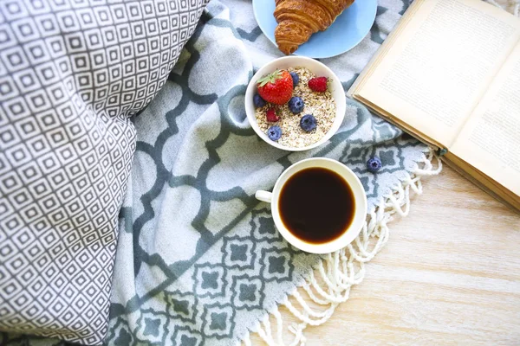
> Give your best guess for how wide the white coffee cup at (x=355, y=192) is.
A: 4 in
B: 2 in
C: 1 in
A: 4 in
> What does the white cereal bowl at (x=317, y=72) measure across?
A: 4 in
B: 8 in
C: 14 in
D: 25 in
A: 4 in
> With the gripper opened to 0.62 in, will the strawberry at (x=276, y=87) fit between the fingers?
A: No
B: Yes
A: No
